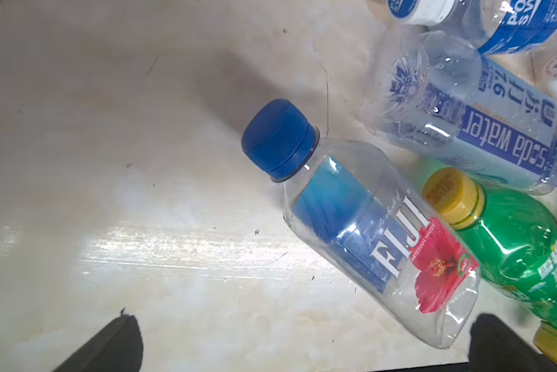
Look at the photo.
Locate a Fiji bottle and estimate the distance from the camera (m).
=> <370, 241>, 0.16 metres
